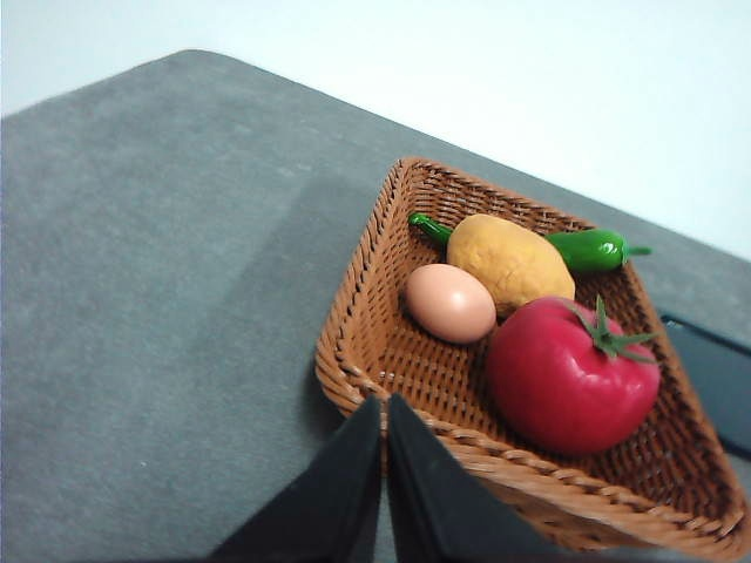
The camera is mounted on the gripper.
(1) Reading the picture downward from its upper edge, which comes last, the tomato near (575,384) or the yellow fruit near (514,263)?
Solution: the tomato
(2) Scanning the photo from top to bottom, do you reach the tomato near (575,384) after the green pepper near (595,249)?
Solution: yes
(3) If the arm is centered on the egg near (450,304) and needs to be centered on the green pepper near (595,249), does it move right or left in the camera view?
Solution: right
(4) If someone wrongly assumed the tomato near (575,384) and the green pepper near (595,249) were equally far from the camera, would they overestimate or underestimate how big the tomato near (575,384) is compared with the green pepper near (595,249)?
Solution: overestimate
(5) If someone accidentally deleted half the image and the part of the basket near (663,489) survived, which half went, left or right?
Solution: left
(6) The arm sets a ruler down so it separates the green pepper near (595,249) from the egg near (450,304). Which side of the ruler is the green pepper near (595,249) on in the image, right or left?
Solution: right
